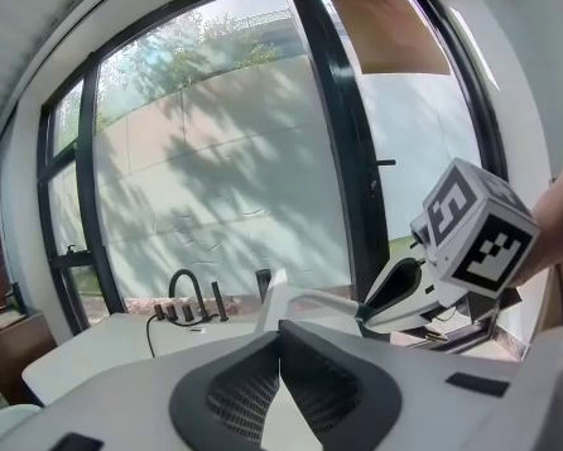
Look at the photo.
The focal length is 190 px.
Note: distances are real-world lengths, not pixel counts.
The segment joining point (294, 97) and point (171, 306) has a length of 121.9 centimeters.
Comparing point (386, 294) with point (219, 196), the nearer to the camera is point (386, 294).
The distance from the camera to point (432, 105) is 73.4 centimeters.
